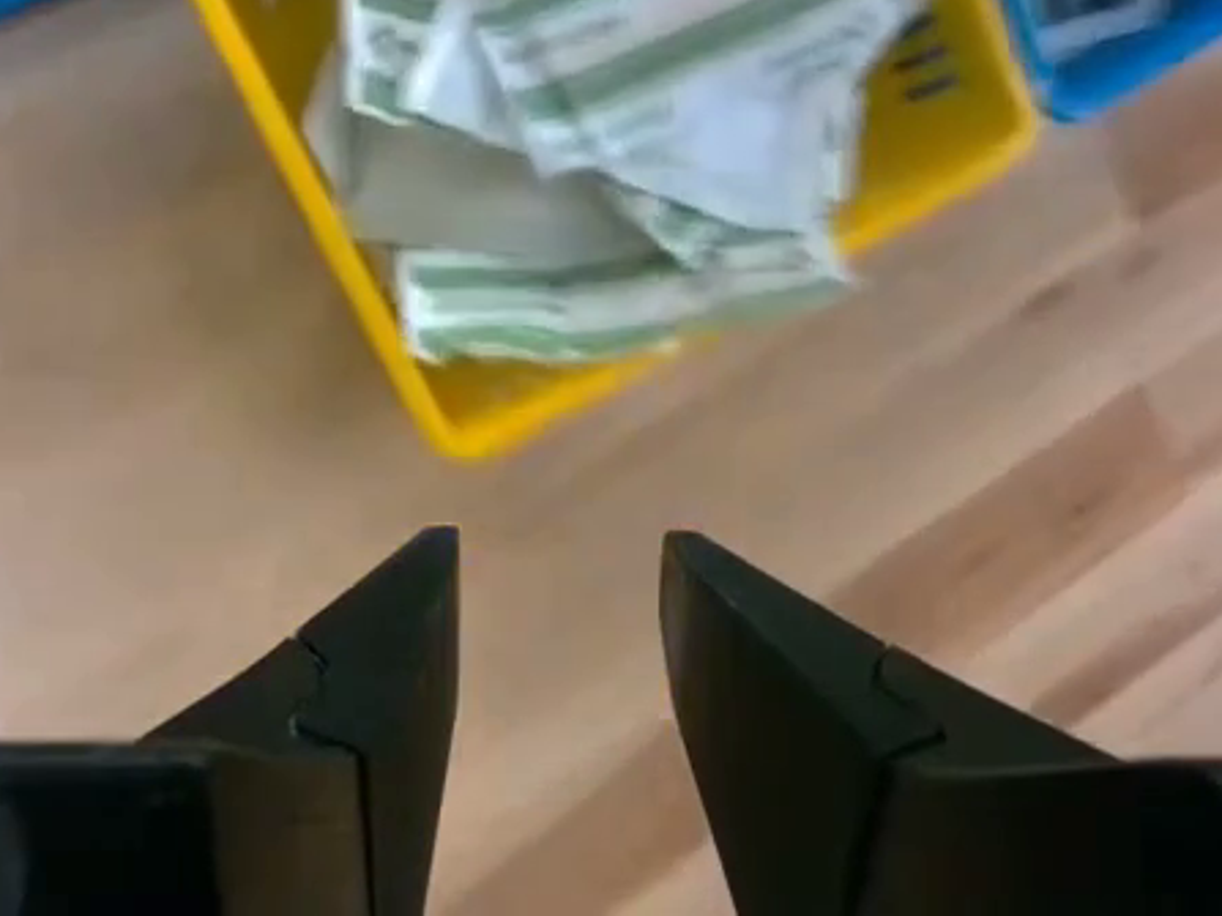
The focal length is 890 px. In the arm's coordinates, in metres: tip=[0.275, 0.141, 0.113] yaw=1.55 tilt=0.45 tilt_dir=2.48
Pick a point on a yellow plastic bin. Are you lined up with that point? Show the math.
Yellow plastic bin: pixel (512, 397)
Spot straight below the gripper: (405, 512)
Gap right in the image ≈ 0.011 m
Gap up in the image ≈ 0.025 m
Image right, in the arm's axes = (cos(yaw), sin(yaw)) = (cos(1.55), sin(1.55)) = (0.021, 1.000)
Image up, in the arm's axes = (-sin(yaw), cos(yaw)) = (-1.000, 0.021)
Move = gap right × image right + gap up × image up = 0.011 × (0.021, 1.000) + 0.025 × (-1.000, 0.021) = (-0.025, 0.012) m
New position = tip + move = (0.275, 0.141) + (-0.025, 0.012) = (0.250, 0.153) m
Length of the move = √((-0.025)² + 0.012²) = 0.028 m
Lined up (within 0.02 m)? 0.028 ≥ 0.02, so no
